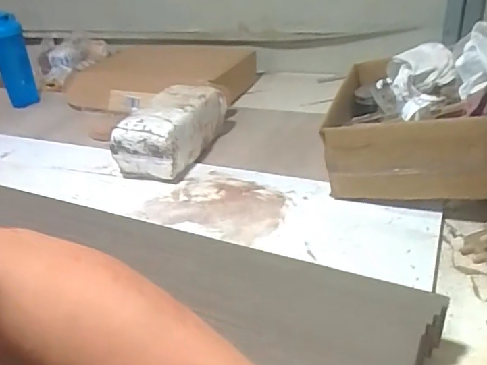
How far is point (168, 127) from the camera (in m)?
0.884
